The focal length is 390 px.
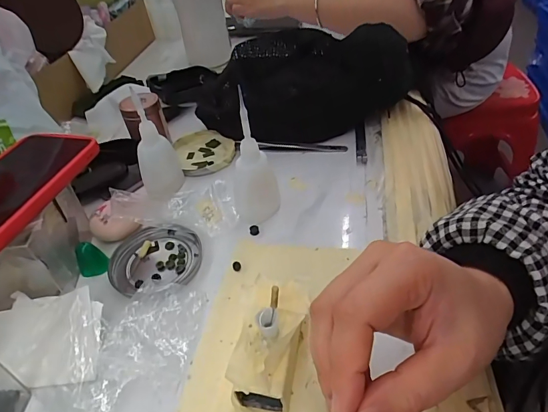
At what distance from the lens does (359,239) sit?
342 millimetres

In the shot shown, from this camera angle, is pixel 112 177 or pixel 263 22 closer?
pixel 112 177

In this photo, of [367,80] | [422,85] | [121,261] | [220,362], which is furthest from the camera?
[422,85]

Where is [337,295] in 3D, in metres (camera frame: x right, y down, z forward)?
(0.030, 0.042, 0.182)

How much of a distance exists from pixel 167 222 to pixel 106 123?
0.25 m

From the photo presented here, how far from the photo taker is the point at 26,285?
0.30 meters

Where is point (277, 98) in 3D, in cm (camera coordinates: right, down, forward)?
(0.3, -12.1, 43.6)

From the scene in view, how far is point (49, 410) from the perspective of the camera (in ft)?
0.83

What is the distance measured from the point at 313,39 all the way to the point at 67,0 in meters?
0.35

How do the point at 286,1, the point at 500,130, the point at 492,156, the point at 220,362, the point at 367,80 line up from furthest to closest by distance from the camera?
the point at 492,156 → the point at 500,130 → the point at 286,1 → the point at 367,80 → the point at 220,362

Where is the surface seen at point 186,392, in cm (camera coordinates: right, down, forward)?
(-5.8, 12.4, 25.7)

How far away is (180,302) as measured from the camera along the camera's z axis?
11.76 inches

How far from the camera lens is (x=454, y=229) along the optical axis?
0.26 meters

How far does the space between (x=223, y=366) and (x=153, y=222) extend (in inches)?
5.87

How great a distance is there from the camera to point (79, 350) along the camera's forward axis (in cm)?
26.4

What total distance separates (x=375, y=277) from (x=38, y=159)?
0.49 meters

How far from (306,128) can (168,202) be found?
172 millimetres

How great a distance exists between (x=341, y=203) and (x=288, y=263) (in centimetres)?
8.7

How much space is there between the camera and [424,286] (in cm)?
17.7

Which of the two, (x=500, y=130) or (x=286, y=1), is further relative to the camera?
(x=500, y=130)

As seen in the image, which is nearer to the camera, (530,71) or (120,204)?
(120,204)

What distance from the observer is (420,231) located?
13.24 inches

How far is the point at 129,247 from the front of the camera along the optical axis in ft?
1.17
